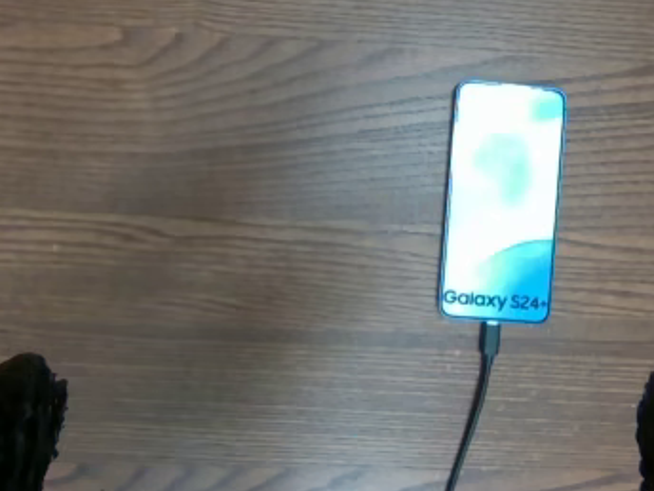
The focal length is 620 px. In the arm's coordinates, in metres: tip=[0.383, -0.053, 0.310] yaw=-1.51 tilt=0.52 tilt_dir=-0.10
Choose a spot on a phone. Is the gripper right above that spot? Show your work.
Phone: at (506, 126)
Spot straight below the gripper: (313, 247)
Gap right in the picture ~ 0.127 m
Gap up in the picture ~ 0.082 m
Picture right, in the arm's axes = (cos(yaw), sin(yaw)) = (cos(-1.51), sin(-1.51)) = (0.061, -0.998)
Picture up, in the arm's axes = (-sin(yaw), cos(yaw)) = (0.998, 0.061)
Move = gap right * picture right + gap up * picture up = 0.127 * (0.061, -0.998) + 0.082 * (0.998, 0.061) = (0.090, -0.122) m
Goal = tip + move = (0.383, -0.053) + (0.090, -0.122) = (0.473, -0.175) m
Distance to move = sqrt(0.090**2 + (-0.122)**2) = 0.152 m
Lined up (within 0.02 m)? 0.152 >= 0.02, so no
